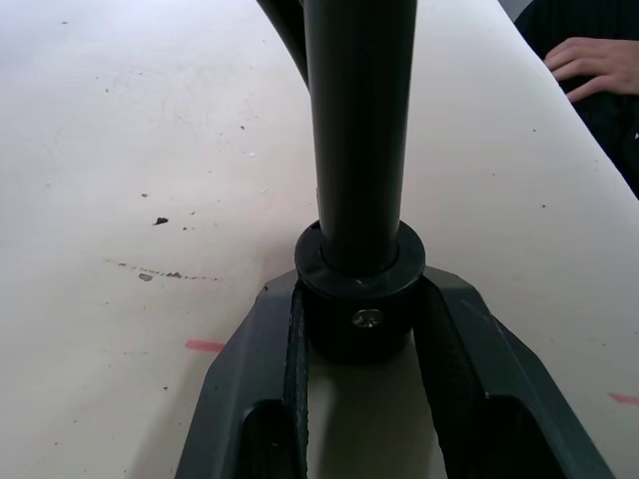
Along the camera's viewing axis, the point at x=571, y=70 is 48.7 centimetres out.
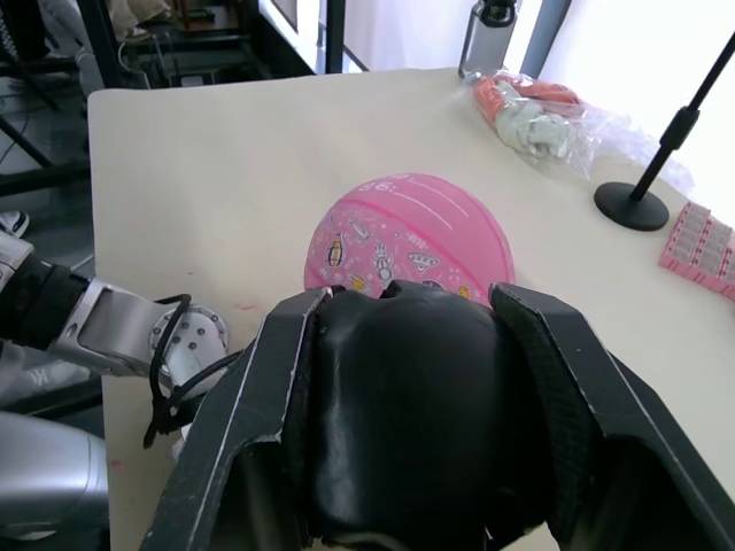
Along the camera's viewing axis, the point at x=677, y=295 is 53.5 centimetres out.
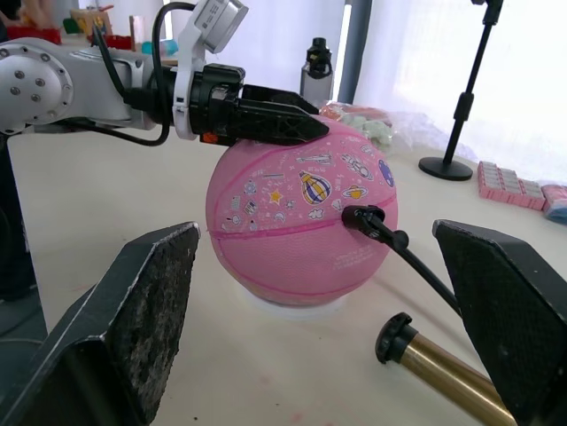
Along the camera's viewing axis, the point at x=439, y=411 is 24.2 centimetres out.
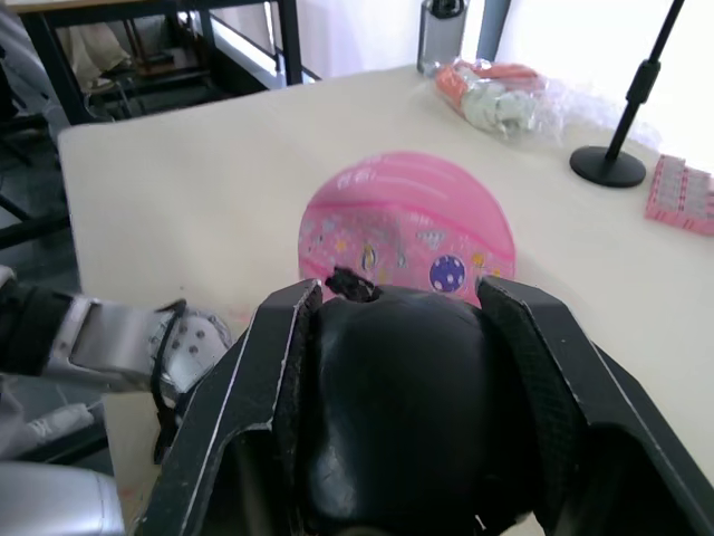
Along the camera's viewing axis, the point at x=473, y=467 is 6.3 centimetres out.
